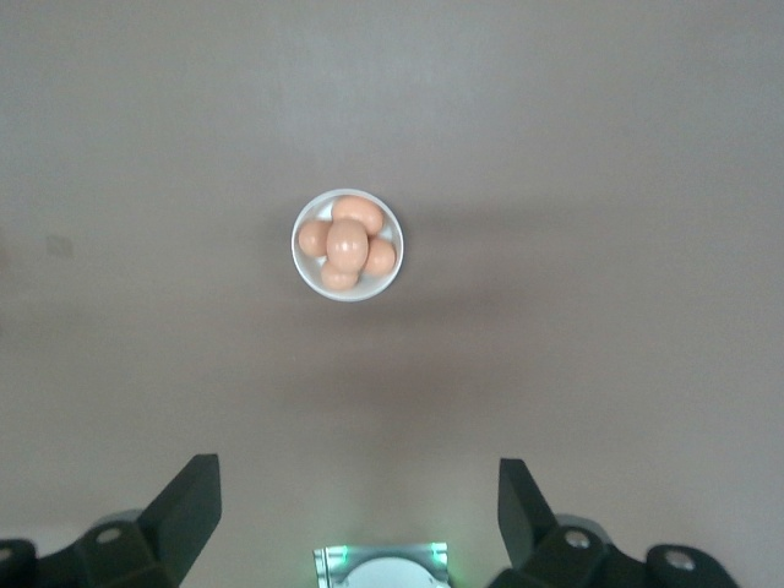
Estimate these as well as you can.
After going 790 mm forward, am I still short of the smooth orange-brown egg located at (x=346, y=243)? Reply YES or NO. NO
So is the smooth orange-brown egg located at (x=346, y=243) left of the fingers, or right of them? left
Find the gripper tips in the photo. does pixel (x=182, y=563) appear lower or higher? lower
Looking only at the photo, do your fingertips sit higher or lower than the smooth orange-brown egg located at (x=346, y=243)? lower
